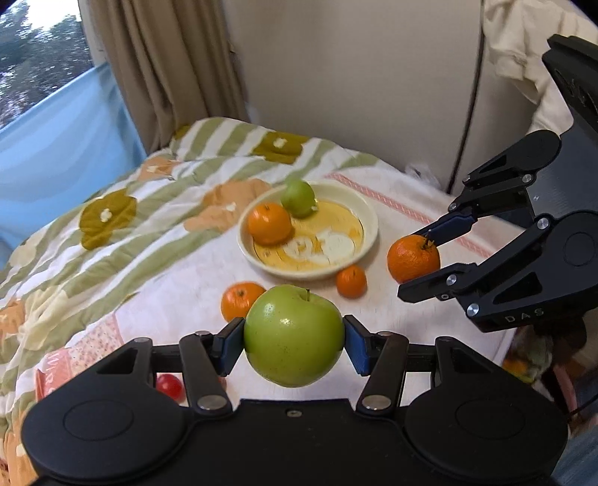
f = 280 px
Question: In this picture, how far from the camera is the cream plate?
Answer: The cream plate sits about 38.1 cm away.

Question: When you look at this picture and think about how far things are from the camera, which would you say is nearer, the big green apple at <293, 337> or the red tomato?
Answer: Looks like the big green apple.

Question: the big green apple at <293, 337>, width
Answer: 4.9 cm or so.

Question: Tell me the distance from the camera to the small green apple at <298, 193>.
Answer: Approximately 40.4 cm.

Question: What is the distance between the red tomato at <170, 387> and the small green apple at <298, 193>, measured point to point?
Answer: It's about 30.9 cm.

